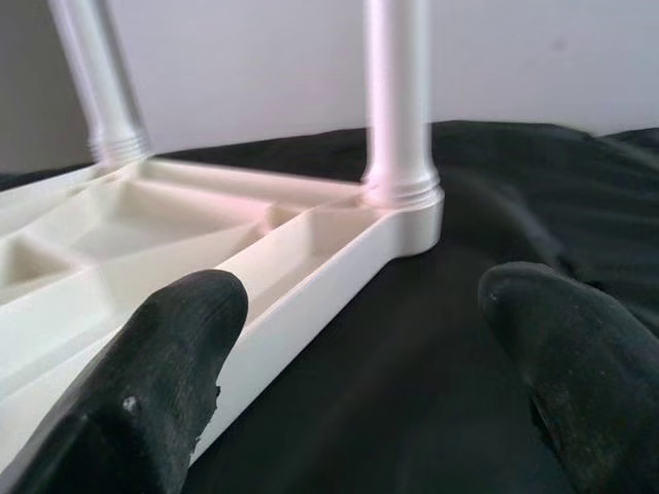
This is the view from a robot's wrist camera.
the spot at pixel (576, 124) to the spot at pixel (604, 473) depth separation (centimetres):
34.9
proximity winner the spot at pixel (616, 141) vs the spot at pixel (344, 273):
spot at pixel (344, 273)
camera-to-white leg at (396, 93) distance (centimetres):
24.1
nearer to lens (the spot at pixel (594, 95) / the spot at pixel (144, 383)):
spot at pixel (144, 383)
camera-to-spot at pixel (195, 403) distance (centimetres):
7.1
